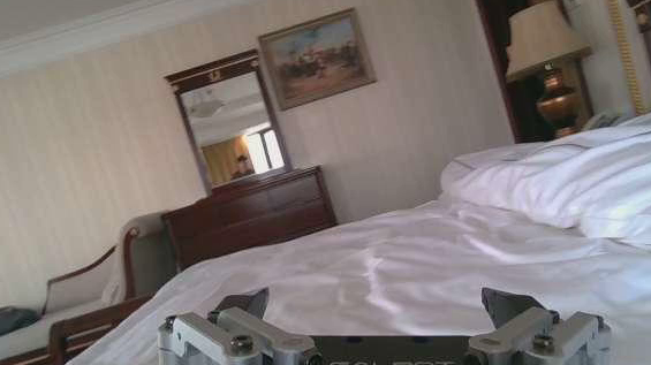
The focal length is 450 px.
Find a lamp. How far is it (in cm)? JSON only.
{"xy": [542, 39], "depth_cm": 223.7}
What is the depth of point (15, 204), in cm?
345.7
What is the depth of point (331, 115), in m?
3.54
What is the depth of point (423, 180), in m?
3.60
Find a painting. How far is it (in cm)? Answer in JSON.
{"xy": [317, 58], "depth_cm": 350.5}
